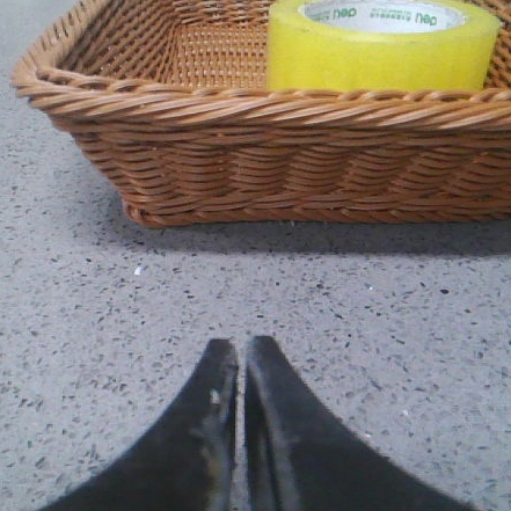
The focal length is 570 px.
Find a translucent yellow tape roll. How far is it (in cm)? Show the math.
Location: (337, 39)
Edges: (268, 40), (495, 40)
Apparent size = 495 - 268 = 227 px
True size ≈ 10.3 cm
Distance from the camera = focal length × true size / apparent size = 570 × 10.3 / 227 = 25.9 cm
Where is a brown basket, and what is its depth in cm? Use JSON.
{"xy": [250, 167], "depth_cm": 20.6}
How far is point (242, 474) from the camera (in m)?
0.062
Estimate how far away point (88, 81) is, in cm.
18.4
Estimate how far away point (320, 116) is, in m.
0.182
